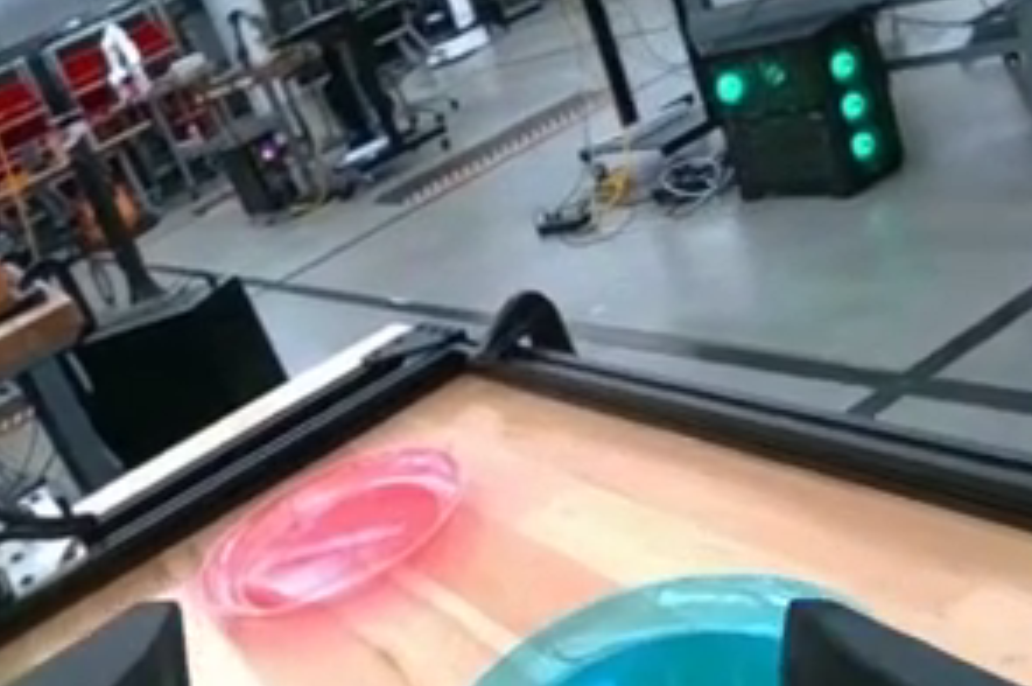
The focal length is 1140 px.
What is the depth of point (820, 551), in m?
0.440
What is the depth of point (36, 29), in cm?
482.5
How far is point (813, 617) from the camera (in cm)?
10.0
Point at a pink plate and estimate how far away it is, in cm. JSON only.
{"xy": [337, 530], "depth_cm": 63.8}
